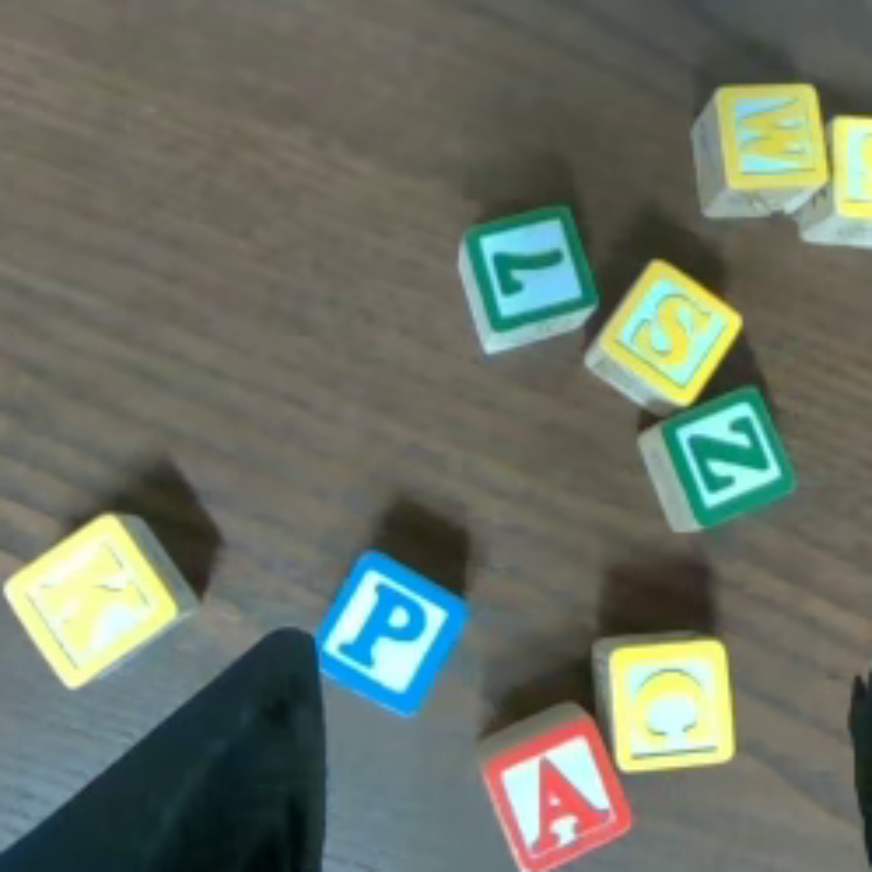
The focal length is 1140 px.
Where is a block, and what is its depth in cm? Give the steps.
Pixel: (103, 593)
Edge pixels: (60, 541), (136, 650)
Apparent size = sqrt((136 - 60)**2 + (650 - 541)**2) = 133 px
True size ~ 3.2 cm
Distance = focal length * true size / apparent size = 1140 * 3.2 / 133 = 27.4 cm
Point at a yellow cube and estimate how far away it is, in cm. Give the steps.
Pixel: (656, 351)
Edge pixels: (628, 393), (701, 289)
Apparent size = sqrt((701 - 628)**2 + (393 - 289)**2) = 127 px
True size ~ 3.4 cm
Distance = focal length * true size / apparent size = 1140 * 3.4 / 127 = 30.5 cm
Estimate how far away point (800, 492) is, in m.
0.331
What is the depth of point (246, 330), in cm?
31.8
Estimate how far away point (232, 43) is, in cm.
33.6
